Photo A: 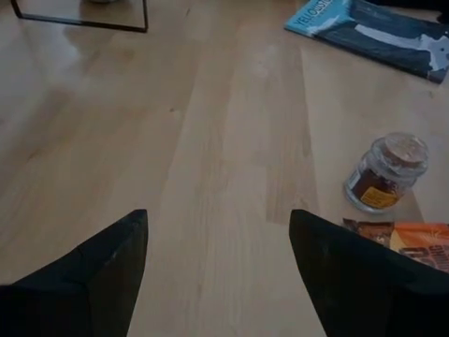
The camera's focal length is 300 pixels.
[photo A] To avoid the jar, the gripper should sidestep left.
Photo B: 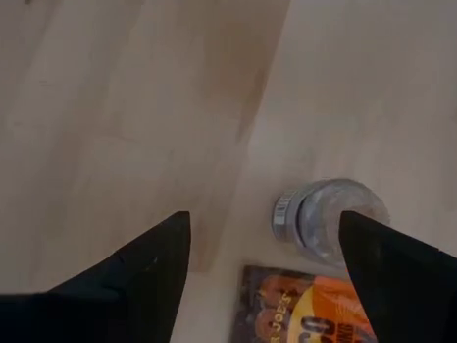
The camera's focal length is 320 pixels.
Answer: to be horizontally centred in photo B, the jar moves left.
